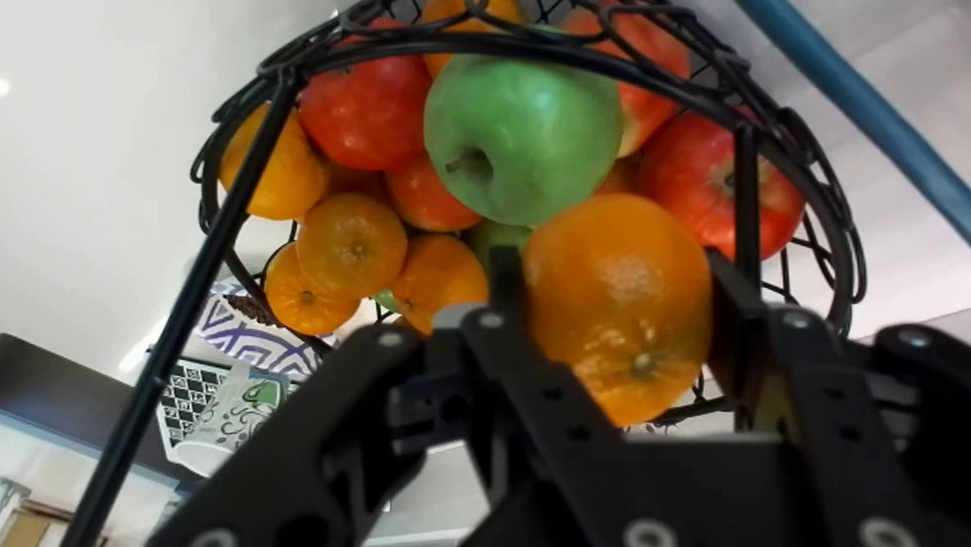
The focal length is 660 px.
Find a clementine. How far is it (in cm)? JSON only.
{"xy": [621, 320], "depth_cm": 14.0}
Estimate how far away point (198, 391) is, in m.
0.792
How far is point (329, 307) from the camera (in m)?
0.362
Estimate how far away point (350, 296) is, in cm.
33.5
